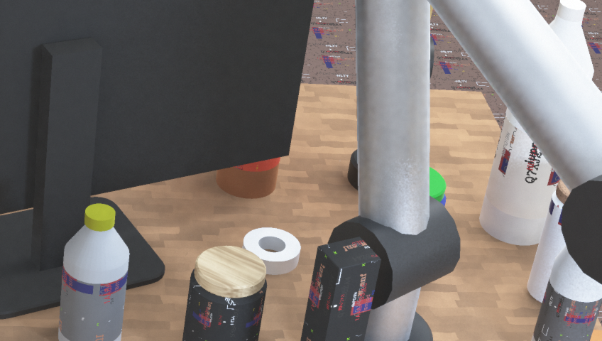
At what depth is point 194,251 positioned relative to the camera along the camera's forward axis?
1.707 meters

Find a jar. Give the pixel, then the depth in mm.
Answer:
[226,296], 1473 mm

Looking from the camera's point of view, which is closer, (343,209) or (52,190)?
(52,190)

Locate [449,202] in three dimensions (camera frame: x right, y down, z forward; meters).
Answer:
(0.190, 0.040, 1.876)

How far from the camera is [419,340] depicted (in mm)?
1570

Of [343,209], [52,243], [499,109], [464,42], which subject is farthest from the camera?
[499,109]

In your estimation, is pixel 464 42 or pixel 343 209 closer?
pixel 464 42

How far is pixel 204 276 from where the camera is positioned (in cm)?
147.5

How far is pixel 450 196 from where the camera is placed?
188.8 centimetres

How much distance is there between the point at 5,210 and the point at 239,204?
0.328 metres

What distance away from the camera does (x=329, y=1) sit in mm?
4116

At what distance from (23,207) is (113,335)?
18.2 cm

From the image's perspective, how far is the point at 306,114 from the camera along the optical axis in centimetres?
201.0

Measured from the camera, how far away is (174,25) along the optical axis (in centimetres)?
157.0

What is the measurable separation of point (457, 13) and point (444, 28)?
2791 millimetres

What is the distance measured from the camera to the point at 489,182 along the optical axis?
5.959ft

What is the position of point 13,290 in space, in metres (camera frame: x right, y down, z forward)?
(-0.309, 0.129, 1.584)

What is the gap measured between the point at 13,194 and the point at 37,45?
0.586 ft
